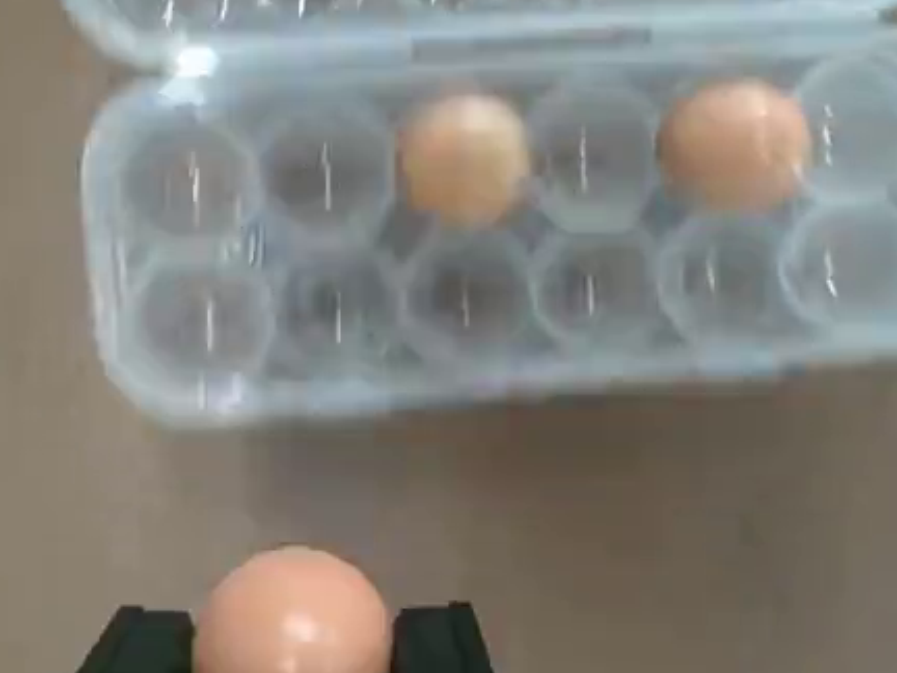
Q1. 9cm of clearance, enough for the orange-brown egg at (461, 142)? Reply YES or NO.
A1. YES.

